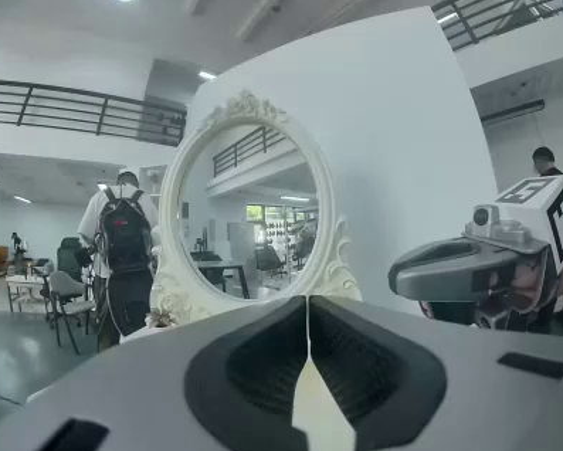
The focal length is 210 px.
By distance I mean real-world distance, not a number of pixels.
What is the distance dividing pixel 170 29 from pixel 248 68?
3512mm

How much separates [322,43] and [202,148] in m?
1.084

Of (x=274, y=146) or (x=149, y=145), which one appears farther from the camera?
(x=149, y=145)

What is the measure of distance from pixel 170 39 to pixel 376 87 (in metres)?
4.911

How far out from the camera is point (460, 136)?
0.541 m

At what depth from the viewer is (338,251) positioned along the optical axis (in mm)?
599

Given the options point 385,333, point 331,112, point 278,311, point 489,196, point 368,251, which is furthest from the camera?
point 331,112

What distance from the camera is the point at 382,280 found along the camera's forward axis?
74.8 centimetres

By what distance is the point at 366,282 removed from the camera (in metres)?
0.790

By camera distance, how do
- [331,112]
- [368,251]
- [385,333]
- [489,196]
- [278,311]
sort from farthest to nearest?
[331,112]
[368,251]
[489,196]
[278,311]
[385,333]

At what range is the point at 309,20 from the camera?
3.752 metres

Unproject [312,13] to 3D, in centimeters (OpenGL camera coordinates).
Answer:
(65.9, 503.4, -360.1)

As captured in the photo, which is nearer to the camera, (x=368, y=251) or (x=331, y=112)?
(x=368, y=251)

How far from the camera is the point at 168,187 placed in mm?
648

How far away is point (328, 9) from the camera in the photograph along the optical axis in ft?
11.441

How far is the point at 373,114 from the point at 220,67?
486.8 centimetres

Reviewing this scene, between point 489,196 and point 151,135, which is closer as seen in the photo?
point 489,196

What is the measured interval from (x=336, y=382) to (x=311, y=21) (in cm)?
623.6

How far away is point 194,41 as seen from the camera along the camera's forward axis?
11.564 ft

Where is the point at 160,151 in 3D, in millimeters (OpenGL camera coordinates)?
(-2279, 1331, -3588)

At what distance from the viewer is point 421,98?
2.052 feet

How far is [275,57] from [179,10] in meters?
4.187

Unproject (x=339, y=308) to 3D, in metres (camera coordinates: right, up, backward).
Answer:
(0.026, -0.039, -0.096)
